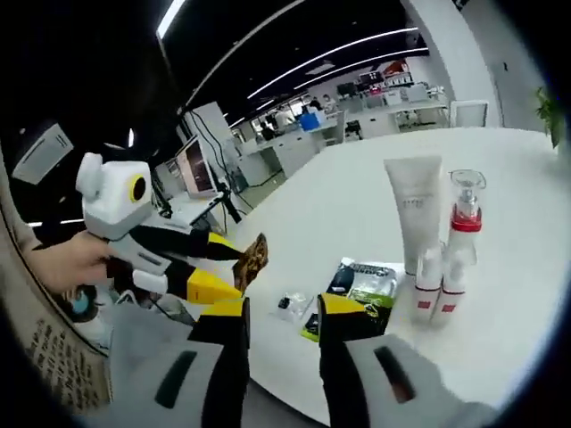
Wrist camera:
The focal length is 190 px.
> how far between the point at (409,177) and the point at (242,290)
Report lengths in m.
about 0.189m
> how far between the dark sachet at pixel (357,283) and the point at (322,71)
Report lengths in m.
about 5.860m
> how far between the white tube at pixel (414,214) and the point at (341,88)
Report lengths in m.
about 5.267m
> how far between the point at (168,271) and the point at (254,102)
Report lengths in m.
about 5.823m
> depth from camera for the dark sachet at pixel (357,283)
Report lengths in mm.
about 269mm
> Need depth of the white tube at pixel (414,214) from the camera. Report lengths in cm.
about 16.1cm
